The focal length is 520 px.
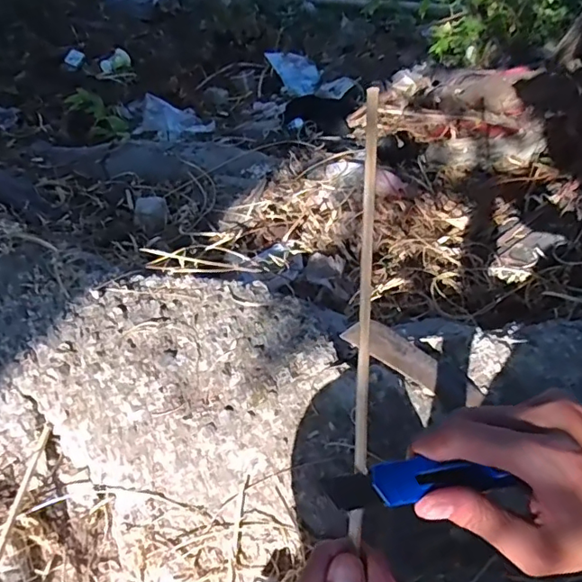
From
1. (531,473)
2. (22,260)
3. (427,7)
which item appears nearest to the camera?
(531,473)

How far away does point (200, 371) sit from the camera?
737mm

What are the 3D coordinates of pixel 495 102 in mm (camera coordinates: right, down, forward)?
(438, -406, 1124)

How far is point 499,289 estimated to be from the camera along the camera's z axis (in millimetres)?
984

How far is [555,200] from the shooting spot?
3.427 ft

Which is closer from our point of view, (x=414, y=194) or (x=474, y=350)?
(x=474, y=350)

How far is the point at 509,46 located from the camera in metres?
1.759

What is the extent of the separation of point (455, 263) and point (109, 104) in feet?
4.230

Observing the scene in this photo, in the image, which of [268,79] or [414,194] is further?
[268,79]

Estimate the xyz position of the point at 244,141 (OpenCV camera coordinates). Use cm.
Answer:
(-11.9, -38.4, 134.7)

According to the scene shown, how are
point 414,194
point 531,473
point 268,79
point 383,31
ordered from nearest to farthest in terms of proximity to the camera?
point 531,473
point 414,194
point 268,79
point 383,31

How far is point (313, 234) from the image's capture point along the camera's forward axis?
1062 millimetres

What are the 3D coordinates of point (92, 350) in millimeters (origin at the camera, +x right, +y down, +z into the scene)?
(-285, 85, 750)

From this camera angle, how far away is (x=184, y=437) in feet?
2.277

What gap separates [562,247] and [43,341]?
0.924 m

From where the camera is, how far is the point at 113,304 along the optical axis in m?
0.807

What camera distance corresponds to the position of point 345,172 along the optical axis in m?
1.185

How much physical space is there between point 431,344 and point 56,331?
0.544 meters

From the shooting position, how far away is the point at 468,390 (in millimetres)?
697

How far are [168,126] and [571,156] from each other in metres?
1.102

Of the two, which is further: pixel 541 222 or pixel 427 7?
pixel 427 7

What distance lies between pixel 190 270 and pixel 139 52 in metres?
1.634

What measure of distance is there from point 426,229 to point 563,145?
0.336 meters
